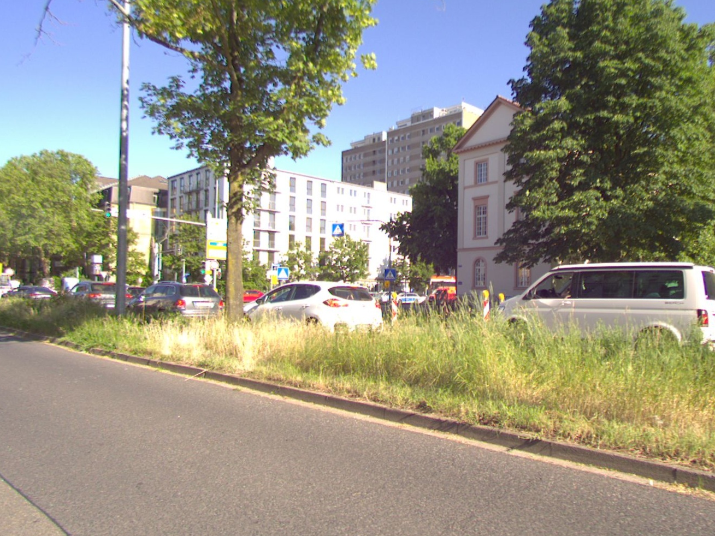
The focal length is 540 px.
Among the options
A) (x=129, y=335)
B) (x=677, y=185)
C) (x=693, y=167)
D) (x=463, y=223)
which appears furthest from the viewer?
(x=463, y=223)

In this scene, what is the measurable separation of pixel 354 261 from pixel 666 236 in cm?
5972

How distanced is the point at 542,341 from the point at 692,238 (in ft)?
88.0

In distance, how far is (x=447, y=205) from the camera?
4481 centimetres

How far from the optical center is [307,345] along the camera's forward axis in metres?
8.23

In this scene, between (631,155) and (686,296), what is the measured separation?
1626cm

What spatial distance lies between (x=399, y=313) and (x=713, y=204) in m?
22.7

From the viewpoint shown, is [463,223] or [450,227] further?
[450,227]

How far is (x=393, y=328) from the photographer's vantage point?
7277 millimetres

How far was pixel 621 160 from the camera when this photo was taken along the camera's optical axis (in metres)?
25.0

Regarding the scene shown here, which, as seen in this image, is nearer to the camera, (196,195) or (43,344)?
(43,344)

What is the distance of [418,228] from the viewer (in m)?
46.7

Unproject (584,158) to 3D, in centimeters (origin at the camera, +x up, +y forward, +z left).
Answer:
(469, 2304, -992)

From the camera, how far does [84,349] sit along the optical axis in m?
12.7

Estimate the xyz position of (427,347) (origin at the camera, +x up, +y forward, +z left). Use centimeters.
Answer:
(-94, 648, -86)

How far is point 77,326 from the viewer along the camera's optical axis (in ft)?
47.8

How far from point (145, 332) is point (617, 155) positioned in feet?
73.2

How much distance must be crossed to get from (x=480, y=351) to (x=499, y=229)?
116 feet

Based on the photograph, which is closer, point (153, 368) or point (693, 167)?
point (153, 368)

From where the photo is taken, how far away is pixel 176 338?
1138cm

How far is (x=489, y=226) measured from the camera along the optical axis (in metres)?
40.6

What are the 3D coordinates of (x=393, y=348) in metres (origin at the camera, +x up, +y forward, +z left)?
(-1.00, 6.89, -0.47)

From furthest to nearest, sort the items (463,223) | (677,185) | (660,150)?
(463,223), (677,185), (660,150)
